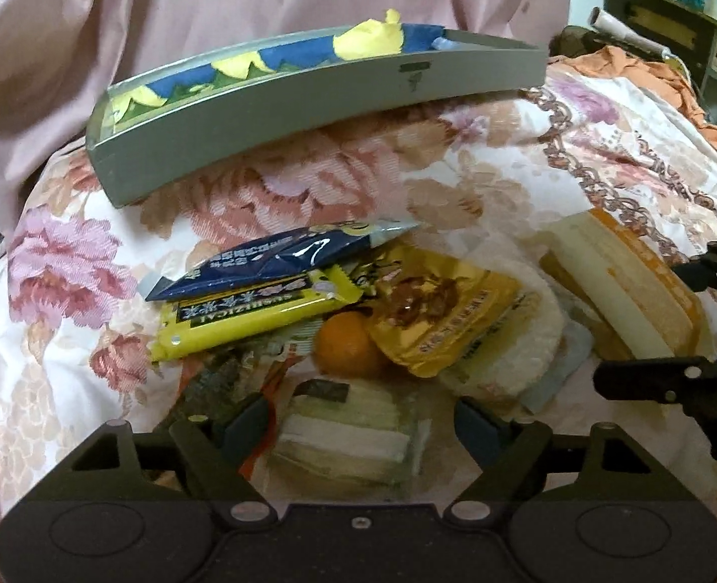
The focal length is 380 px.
From the lens, the floral quilt located at (533, 177) is about 29.3 cm away.
Depth comparison of the dark blue packet located at (277, 263) and the small orange fruit located at (345, 346): the farther is the dark blue packet.
The distance of the crumpled yellow wrapper located at (434, 310) from the yellow bar located at (247, 318) is about 8.8 cm.
